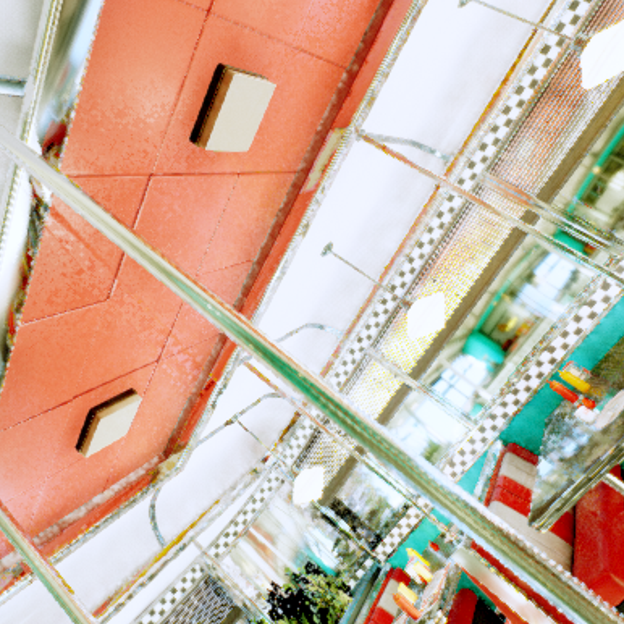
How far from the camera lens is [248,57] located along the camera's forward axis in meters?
2.15

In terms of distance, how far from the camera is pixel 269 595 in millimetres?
5530

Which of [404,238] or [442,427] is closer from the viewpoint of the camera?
[404,238]

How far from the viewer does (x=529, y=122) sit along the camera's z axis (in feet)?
14.2

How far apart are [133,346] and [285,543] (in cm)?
438

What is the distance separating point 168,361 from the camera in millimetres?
3375

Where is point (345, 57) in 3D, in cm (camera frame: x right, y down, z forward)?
(18, -143, 285)

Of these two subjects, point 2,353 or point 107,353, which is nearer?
point 2,353

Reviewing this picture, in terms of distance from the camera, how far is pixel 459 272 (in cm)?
488

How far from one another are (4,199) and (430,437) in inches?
190

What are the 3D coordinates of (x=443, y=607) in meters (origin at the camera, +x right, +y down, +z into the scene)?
(0.90, 2.07, 3.94)

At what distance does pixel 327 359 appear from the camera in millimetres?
5580

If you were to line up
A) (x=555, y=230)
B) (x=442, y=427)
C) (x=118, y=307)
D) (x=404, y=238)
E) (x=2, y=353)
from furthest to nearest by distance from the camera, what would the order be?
(x=442, y=427)
(x=404, y=238)
(x=555, y=230)
(x=118, y=307)
(x=2, y=353)

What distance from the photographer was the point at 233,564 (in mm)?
6164

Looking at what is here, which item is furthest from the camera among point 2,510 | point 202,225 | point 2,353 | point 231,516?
point 231,516

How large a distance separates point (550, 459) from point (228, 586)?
12.5 ft

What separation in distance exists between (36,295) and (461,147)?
373cm

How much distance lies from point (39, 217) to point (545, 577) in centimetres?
148

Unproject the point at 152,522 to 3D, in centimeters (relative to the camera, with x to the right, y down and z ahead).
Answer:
(-145, 189, 464)

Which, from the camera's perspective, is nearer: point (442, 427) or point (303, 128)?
point (303, 128)

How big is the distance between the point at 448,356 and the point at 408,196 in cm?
158

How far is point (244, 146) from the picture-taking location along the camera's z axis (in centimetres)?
238

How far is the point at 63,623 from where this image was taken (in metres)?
3.77
